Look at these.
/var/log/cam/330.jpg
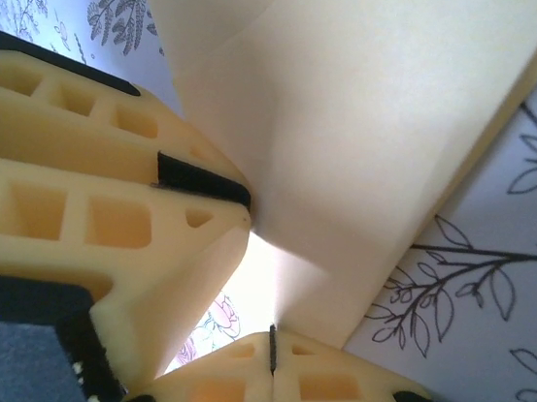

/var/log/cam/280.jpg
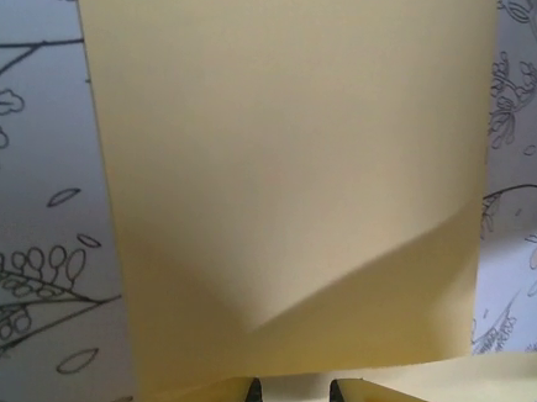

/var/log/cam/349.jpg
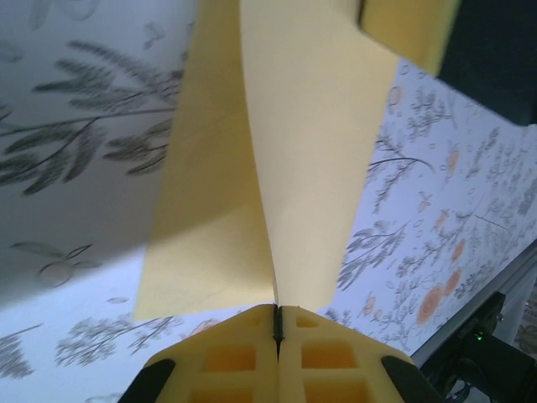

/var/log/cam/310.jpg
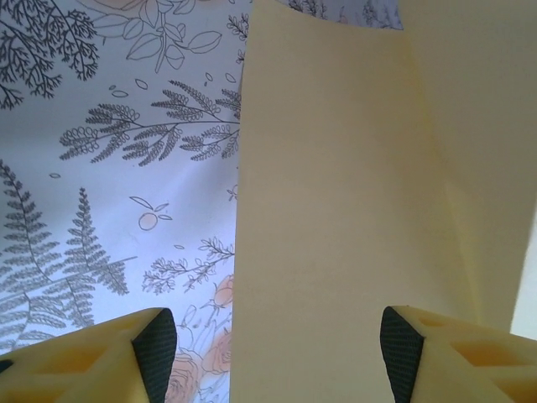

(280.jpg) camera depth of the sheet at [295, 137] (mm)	94
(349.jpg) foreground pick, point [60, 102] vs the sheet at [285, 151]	point [60, 102]
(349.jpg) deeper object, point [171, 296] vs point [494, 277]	point [494, 277]
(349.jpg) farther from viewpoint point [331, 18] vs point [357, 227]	point [357, 227]
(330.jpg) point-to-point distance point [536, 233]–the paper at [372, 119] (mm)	25
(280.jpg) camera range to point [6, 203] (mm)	68
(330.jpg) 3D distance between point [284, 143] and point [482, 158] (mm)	34
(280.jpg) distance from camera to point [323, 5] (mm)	92
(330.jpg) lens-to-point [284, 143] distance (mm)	70
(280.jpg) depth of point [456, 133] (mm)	123
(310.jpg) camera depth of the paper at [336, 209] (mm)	203
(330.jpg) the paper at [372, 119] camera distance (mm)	54
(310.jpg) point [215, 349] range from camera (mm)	187
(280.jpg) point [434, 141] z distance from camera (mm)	119
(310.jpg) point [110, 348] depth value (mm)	69
